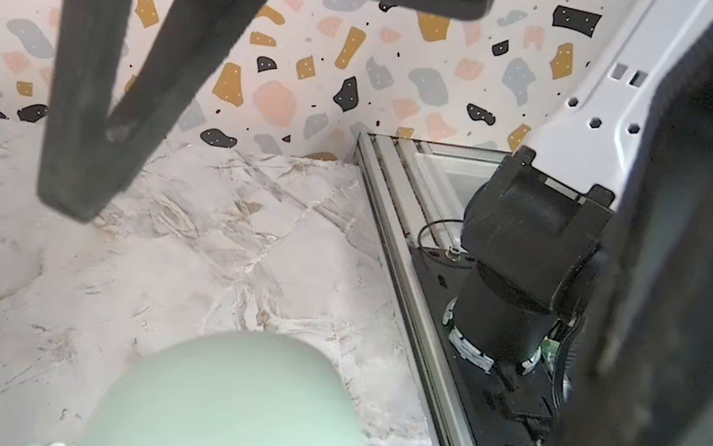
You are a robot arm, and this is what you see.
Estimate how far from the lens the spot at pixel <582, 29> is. 27 inches.
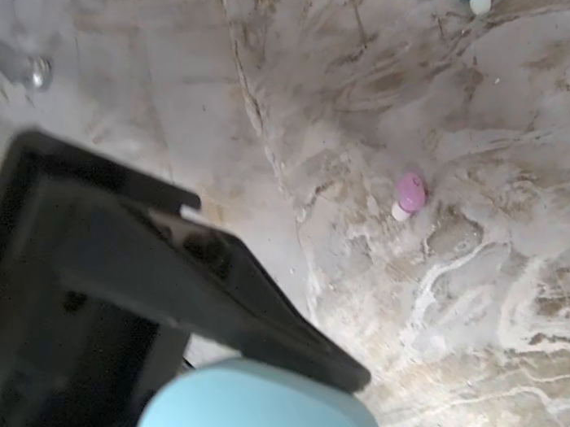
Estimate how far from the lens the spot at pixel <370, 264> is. 13 inches.
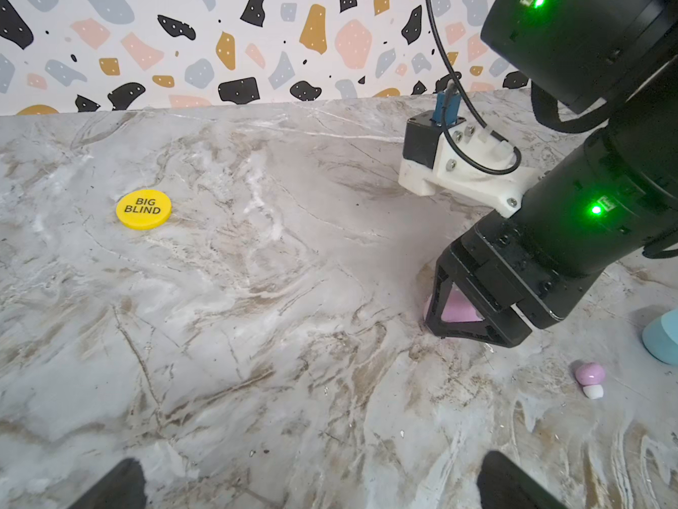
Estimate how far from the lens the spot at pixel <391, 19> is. 20 inches.
